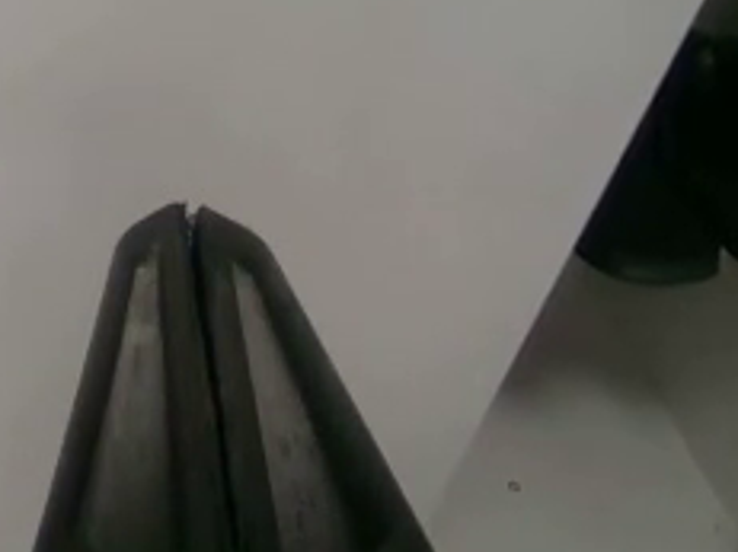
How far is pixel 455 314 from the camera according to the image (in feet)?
1.23

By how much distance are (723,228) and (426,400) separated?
0.539 ft

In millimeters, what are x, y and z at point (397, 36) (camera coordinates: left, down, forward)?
(-6, -64, 290)

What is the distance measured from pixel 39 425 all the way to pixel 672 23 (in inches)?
9.02

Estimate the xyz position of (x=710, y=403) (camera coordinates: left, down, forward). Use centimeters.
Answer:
(-18.8, 7.4, 66.8)

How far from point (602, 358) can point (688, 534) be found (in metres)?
0.12

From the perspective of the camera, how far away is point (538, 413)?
2.185 ft

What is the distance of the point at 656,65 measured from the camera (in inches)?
12.89

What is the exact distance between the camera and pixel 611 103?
0.33 meters

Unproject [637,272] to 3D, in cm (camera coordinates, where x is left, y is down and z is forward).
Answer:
(-10.0, -0.1, 44.7)

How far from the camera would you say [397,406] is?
0.40 metres

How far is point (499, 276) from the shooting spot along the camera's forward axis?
0.37 meters

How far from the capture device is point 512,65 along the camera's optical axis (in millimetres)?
310

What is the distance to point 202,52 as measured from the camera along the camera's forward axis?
0.890ft

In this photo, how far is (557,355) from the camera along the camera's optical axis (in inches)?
27.72

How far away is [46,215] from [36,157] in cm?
2.1
